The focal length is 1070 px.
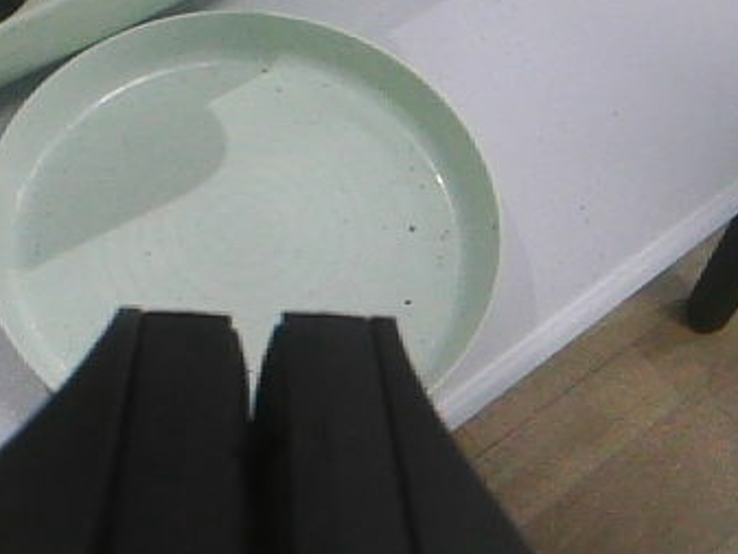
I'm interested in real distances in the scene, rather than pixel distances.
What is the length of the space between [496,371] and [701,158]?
0.434 feet

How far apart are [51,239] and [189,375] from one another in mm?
292

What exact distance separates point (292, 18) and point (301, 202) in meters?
0.08

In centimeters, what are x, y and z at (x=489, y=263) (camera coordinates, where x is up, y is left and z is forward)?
(0.5, -4.2, 38.7)

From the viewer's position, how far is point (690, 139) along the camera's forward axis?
44.8 centimetres

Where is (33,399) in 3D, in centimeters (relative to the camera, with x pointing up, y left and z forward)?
(-4.1, 11.1, 35.6)

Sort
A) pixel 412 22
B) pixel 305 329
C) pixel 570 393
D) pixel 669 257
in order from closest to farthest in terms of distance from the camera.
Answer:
pixel 305 329 < pixel 669 257 < pixel 412 22 < pixel 570 393

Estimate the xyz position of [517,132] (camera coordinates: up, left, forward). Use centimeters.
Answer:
(5.8, -6.0, 43.8)

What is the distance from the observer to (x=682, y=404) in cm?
126.9

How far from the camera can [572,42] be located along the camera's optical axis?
0.47 metres

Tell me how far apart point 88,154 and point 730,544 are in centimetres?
98.6

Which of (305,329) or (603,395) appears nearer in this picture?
(305,329)

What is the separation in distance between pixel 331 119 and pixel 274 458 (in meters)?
0.34

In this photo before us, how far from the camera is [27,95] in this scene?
40.9cm

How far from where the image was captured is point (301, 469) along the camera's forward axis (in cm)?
8.8

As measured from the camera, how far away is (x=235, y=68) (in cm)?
42.6

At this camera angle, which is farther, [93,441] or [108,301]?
[108,301]

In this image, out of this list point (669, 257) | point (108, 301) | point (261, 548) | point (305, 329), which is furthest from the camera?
point (669, 257)

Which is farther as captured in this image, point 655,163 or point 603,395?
point 603,395

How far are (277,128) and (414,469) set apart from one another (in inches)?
13.22

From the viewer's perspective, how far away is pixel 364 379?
103 mm

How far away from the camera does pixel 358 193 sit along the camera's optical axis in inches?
16.02

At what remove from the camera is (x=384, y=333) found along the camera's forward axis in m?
0.11
